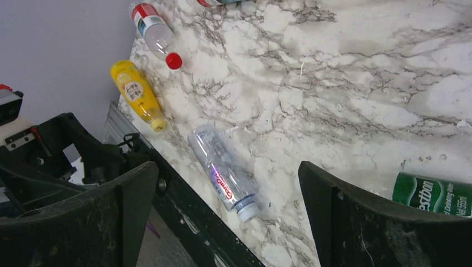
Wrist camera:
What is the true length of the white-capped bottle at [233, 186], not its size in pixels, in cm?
18.5 cm end to end.
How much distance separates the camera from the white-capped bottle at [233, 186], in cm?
It's about 37.2 cm away.
